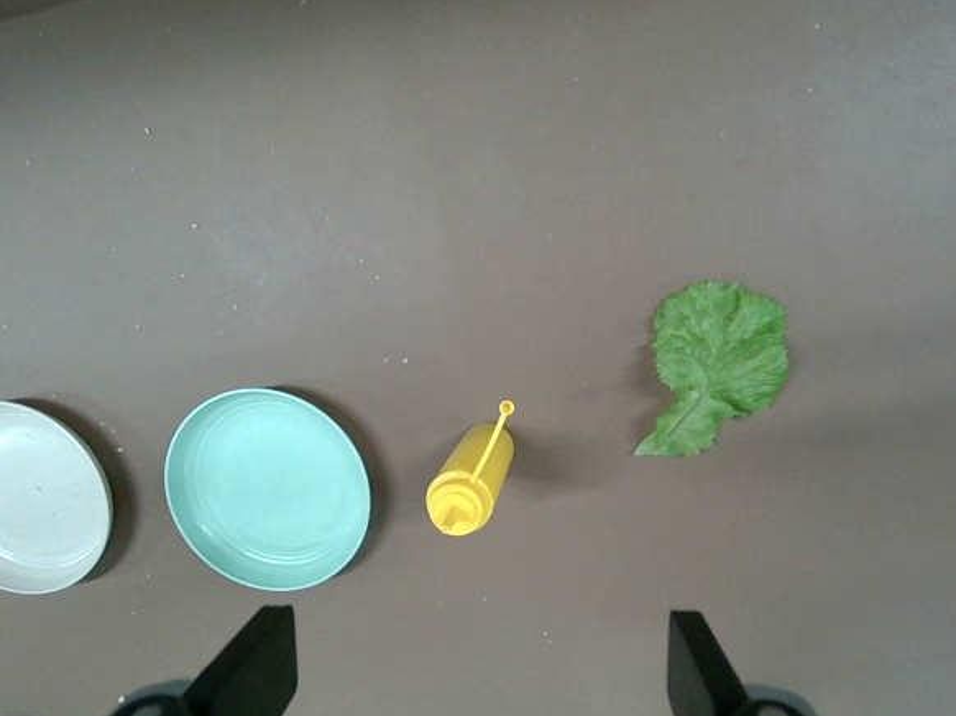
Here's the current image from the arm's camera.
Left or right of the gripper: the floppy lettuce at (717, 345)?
Pretty sure it's right.

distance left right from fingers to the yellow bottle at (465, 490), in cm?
Maybe 3.0 cm to the left.

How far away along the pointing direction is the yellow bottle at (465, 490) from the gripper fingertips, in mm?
It's 267 mm.

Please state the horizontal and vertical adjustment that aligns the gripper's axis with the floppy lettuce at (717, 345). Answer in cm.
Move the gripper 17.3 cm to the right and 5.6 cm up.

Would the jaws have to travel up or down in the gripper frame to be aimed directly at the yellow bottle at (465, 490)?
In gripper coordinates, pointing straight at the yellow bottle at (465, 490) requires the gripper to move down.

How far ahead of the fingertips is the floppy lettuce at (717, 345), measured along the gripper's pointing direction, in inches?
Looks like 15.0 in.

